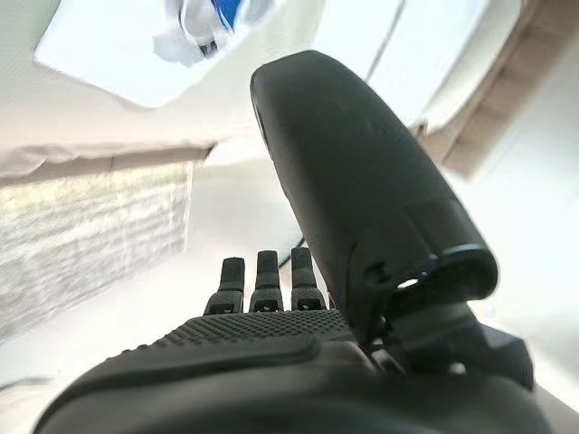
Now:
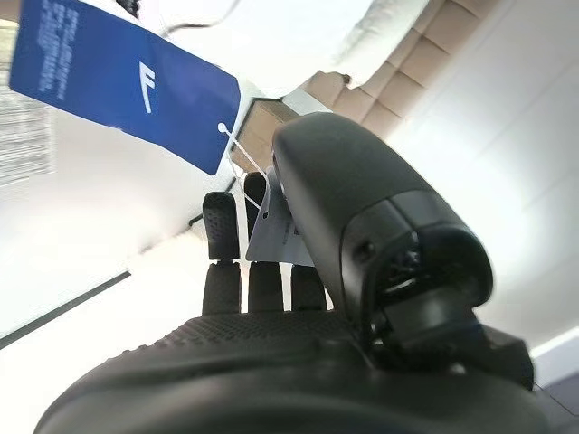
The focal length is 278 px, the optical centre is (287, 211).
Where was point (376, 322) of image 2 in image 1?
on the gripper
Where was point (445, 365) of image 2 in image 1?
on the gripper
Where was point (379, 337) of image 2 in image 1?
on the gripper
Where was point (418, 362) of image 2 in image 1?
on the gripper
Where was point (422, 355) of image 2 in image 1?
on the gripper
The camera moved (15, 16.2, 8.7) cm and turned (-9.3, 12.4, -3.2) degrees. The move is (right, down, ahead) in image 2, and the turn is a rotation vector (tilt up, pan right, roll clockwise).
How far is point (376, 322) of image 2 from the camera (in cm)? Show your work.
In image 1: it moves with the camera, so can't triangulate
Depth by eye ≈ 5.4 cm
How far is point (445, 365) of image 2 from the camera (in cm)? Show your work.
In image 1: it moves with the camera, so can't triangulate
Depth by eye ≈ 5.0 cm
